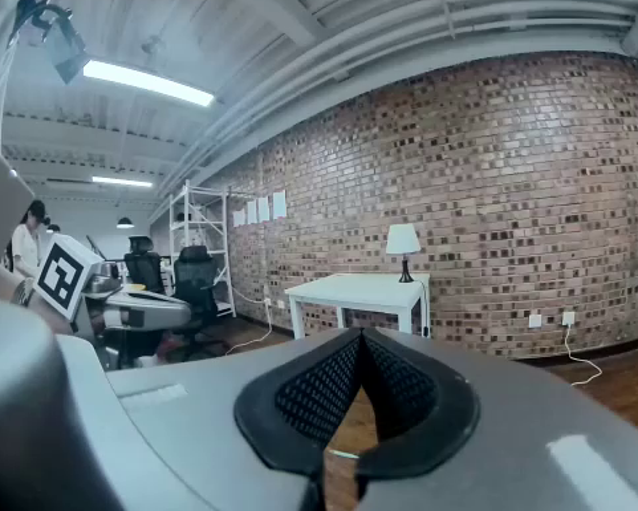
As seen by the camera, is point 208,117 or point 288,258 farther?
point 208,117

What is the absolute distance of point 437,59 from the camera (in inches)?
39.68

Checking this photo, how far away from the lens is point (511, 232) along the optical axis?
0.926m

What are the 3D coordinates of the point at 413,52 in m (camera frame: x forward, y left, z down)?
(1.118, -0.750, -1.806)

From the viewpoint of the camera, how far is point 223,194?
9.964 ft

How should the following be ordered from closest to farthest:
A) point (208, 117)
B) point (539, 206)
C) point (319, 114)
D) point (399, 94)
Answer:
point (539, 206), point (399, 94), point (319, 114), point (208, 117)

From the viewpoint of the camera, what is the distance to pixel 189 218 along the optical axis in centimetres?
284.2

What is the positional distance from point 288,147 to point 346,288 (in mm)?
1766

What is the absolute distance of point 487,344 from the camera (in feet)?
3.540

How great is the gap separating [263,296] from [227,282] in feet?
2.889

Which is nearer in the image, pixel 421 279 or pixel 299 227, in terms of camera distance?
pixel 421 279

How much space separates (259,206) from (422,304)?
2.170 metres

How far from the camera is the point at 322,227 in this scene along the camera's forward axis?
6.229 ft

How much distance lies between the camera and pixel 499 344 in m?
1.024

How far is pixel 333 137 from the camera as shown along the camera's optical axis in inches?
68.17

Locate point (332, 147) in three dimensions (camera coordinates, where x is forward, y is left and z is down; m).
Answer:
(1.750, -0.098, -1.021)

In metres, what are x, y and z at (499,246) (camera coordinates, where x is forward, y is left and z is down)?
(0.987, -1.168, -0.031)

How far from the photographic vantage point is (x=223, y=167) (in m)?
3.202

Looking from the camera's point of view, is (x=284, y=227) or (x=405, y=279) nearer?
(x=405, y=279)

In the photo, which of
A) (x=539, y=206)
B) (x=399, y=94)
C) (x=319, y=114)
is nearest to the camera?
(x=539, y=206)

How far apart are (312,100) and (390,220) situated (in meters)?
1.643

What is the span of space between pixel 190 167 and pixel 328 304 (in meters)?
4.007

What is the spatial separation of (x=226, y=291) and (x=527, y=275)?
12.152 feet
